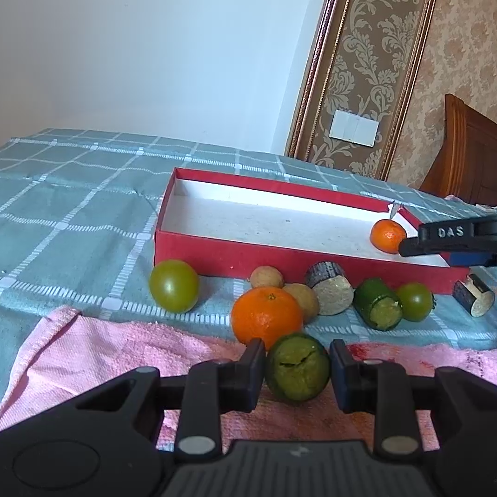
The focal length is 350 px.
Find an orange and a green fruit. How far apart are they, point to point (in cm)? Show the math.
Orange: pixel (265, 312), depth: about 19.9 cm
Green fruit: pixel (172, 283), depth: about 20.8 cm
Gap in the image plane: about 6.2 cm
Depth gap = 20.8 - 19.9 = 0.9 cm
Distance = sqrt(gap in the image plane^2 + depth gap^2) = sqrt(6.2^2 + 0.9^2) = 6.3 cm
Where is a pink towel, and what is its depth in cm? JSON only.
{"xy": [71, 352], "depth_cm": 14.6}
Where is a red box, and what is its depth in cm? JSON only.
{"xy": [224, 224], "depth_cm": 36.0}
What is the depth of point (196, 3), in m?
0.720
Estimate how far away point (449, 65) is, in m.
1.120
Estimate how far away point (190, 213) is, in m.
0.365
